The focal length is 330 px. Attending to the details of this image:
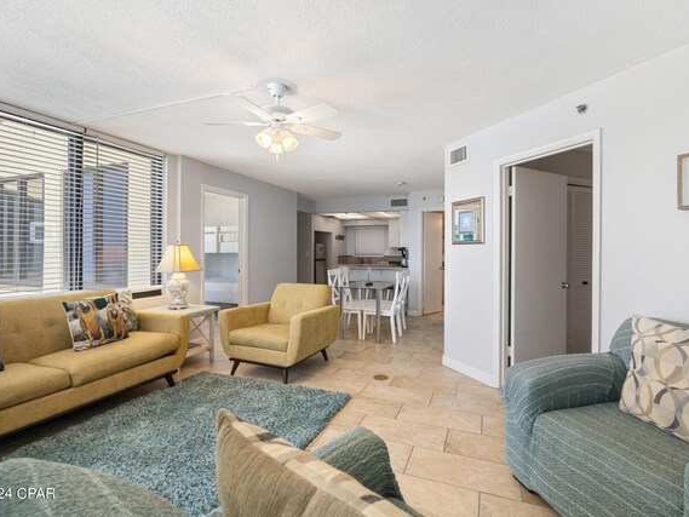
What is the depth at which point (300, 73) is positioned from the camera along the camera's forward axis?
2.32 metres

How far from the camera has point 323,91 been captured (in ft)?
8.47

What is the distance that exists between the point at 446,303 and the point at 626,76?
252 cm

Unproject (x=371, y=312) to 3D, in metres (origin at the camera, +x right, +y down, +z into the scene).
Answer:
(0.40, 0.81, 4.92)

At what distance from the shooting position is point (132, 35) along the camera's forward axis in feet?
6.43

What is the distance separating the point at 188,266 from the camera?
12.2 feet

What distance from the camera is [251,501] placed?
0.53 meters

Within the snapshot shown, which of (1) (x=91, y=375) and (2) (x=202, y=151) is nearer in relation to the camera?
(1) (x=91, y=375)

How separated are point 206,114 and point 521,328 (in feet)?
11.7

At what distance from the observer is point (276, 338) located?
3.18 meters

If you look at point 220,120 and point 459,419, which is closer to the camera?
point 459,419

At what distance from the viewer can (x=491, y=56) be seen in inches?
81.2

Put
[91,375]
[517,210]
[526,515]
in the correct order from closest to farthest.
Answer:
[526,515], [91,375], [517,210]

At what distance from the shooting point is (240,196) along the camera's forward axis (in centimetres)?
561

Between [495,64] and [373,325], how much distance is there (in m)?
4.55

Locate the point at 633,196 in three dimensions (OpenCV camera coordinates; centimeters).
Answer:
(187, -40, 207)

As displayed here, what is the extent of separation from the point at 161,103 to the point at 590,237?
4.68 m

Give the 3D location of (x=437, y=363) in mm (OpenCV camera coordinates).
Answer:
(1086, 1223, 3795)

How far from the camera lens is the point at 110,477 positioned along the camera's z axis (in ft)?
1.94

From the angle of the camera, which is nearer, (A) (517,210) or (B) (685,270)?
(B) (685,270)

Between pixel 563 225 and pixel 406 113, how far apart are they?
204 centimetres

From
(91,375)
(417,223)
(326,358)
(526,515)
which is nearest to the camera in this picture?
(526,515)

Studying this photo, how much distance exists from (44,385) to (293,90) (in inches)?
103
